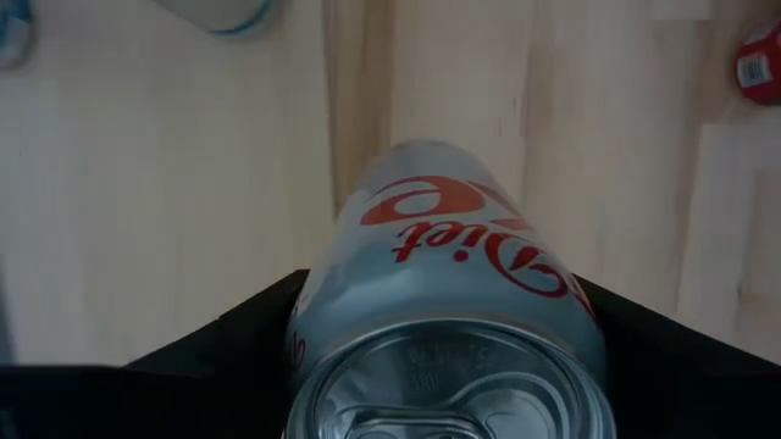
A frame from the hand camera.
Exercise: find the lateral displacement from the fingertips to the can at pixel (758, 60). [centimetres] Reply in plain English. To line the gripper up with the can at pixel (758, 60), it needs to move 25.2 cm to the right.
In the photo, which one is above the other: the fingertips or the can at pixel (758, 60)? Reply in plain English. The can at pixel (758, 60) appears above the fingertips in the photo.
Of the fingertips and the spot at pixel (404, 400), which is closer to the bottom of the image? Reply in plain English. The spot at pixel (404, 400) is closer to the bottom edge than the fingertips.
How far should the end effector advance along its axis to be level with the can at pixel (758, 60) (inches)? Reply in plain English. Counting only the direction the gripper points, the can at pixel (758, 60) is ahead of the jaw tips by 8.3 in.
